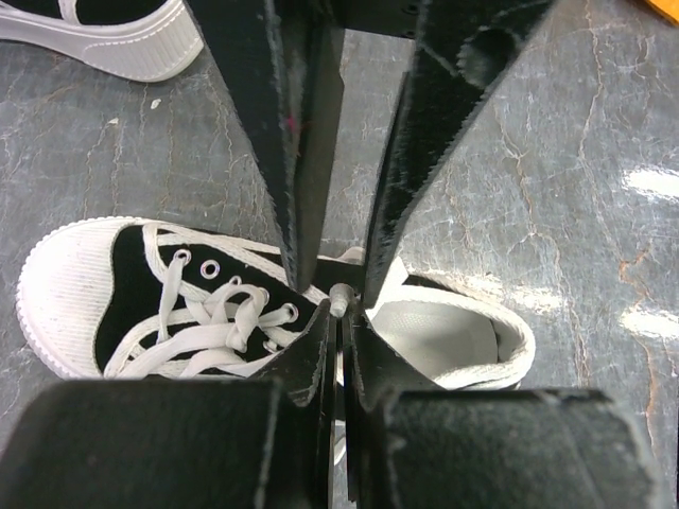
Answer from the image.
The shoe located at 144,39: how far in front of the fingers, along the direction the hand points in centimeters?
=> 15.3 cm
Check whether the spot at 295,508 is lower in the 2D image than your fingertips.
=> Yes
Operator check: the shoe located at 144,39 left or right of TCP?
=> Left
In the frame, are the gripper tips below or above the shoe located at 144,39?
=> Below
